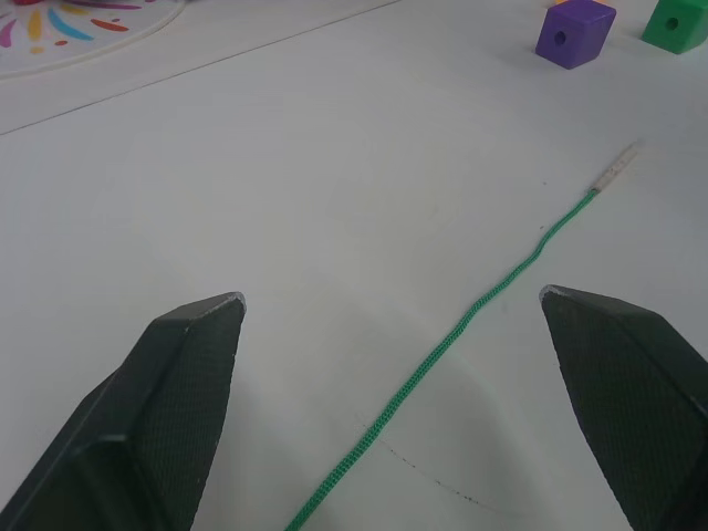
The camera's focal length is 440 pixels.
**What is the depth value of the spot at (231, 349)? No need to be exact.**
Approx. 4 in.

**In this picture, how far from the camera is the spot at (271, 35)? No need to be exact.**
Approx. 13 in.

**Which is the more faraway one, the spot at (326, 487) or the spot at (427, 199)?**
The spot at (427, 199).

**At what distance from the camera does the spot at (377, 374) appear? No need to be exact.**
Approx. 6 in.

**I want to know how far the spot at (443, 394) is from the camera. No need to be exact.**
Approx. 6 in.

**i need the depth for the spot at (344, 436)
No need to be exact.**
Approx. 5 in.

**Straight-line distance, the spot at (231, 349) to the spot at (344, 436)? No need to be exact.**
Approx. 2 in.

